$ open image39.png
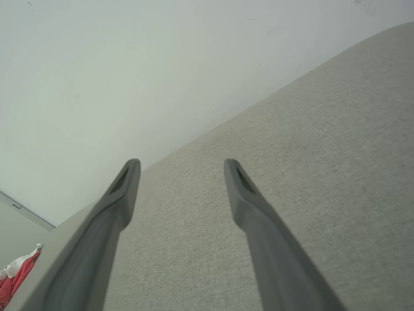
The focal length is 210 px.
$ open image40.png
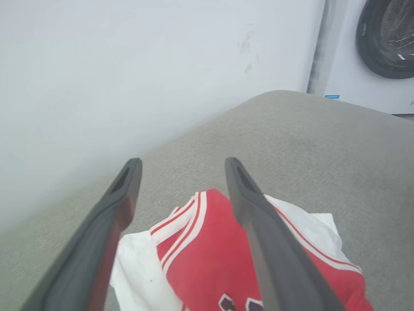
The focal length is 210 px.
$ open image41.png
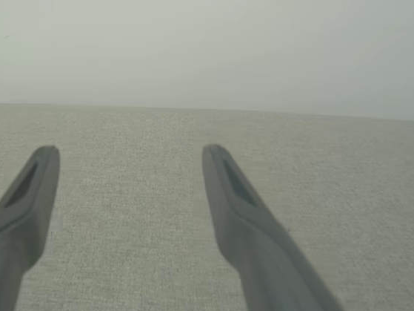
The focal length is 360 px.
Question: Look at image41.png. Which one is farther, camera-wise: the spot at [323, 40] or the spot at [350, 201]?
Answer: the spot at [323, 40]

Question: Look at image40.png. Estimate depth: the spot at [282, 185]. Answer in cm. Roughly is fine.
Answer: approx. 34 cm

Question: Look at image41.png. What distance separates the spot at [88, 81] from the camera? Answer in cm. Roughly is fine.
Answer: approx. 68 cm

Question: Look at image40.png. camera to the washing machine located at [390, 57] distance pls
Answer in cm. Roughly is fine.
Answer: approx. 99 cm

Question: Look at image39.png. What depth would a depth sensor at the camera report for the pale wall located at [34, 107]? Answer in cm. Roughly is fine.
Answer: approx. 62 cm

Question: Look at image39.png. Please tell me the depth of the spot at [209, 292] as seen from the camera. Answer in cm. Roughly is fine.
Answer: approx. 21 cm

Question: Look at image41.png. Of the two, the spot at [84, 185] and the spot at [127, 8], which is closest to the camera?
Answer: the spot at [84, 185]

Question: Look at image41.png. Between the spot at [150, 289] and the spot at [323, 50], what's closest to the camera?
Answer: the spot at [150, 289]

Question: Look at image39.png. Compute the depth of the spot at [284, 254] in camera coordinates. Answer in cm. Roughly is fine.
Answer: approx. 6 cm

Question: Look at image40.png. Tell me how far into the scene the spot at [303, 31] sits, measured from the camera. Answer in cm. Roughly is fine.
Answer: approx. 95 cm

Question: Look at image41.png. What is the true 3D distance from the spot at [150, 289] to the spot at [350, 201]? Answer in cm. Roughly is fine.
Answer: approx. 20 cm

